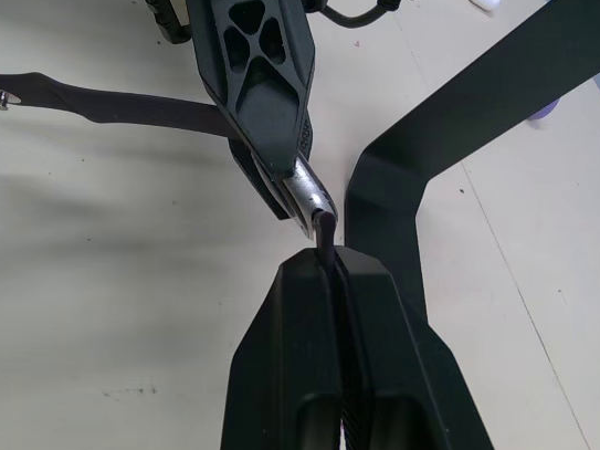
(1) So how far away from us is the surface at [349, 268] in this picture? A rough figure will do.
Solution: 8 centimeters or so.
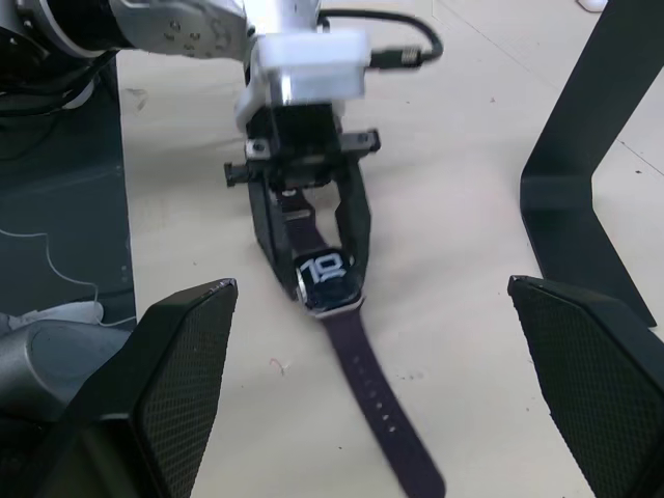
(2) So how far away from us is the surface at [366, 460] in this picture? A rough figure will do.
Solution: 19 centimeters or so.
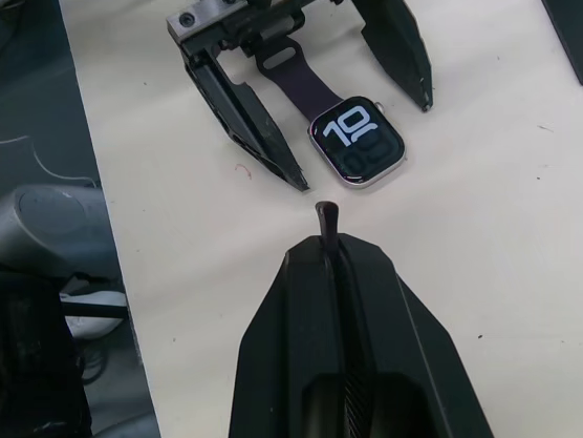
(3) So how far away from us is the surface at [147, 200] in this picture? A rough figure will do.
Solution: 21 centimeters or so.
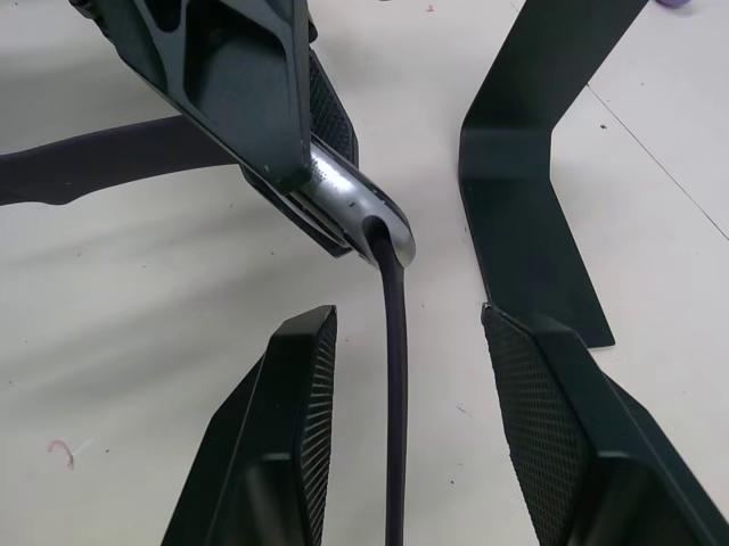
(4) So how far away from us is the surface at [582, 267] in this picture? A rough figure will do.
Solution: 21 centimeters or so.
